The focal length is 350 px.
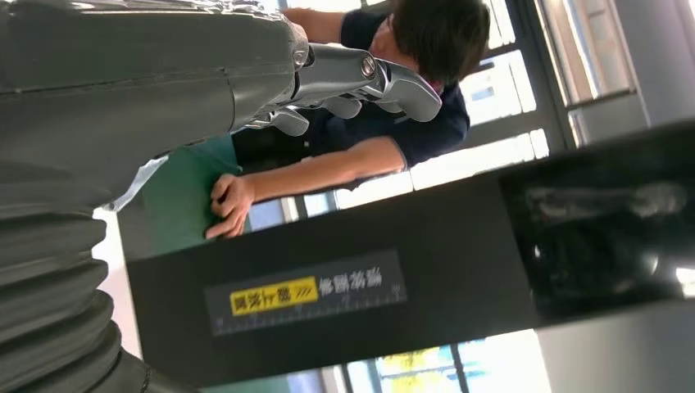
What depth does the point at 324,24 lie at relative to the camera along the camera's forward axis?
78.4 centimetres

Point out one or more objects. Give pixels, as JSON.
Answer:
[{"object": "person", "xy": [385, 123]}]
